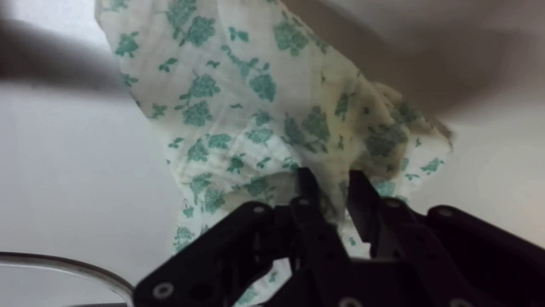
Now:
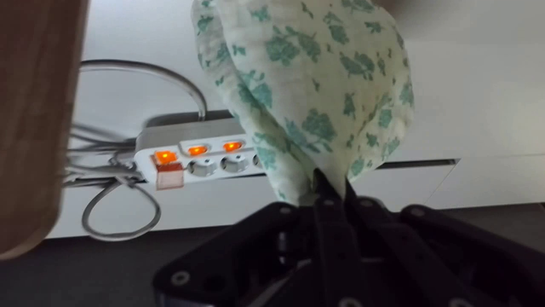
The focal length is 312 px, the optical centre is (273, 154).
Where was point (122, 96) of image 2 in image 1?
[25, 290]
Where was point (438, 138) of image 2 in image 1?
out of view
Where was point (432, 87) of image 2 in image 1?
hidden
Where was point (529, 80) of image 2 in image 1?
out of view
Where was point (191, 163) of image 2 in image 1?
out of view
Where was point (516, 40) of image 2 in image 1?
out of view
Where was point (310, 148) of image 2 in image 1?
moved
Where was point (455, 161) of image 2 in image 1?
out of view
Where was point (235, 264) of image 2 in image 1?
on the gripper
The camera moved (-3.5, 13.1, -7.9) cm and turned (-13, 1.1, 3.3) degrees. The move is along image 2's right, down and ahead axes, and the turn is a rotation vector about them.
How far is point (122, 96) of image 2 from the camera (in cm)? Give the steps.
Match in image 1: (25, 290)
Lens distortion: small
Without the rotation = (25, 290) rotated by (13, -1.1, -3.3) degrees = (40, 226)
Disparity in y = 226 − 96 = 130 px
Pixels from centre = 226 − 154 = 72 px
Depth = (focal length × move down − pixels from centre × move ahead) / disparity = (312 × 13.1 − 72 × (-7.9)) / 130 = (4087.2 − (-568.8)) / 130 = 4656 / 130 = 35.8 cm
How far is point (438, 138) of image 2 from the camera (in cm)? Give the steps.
Match in image 1: out of view, so can't triangulate
Depth by eye ≈ 50.0 cm
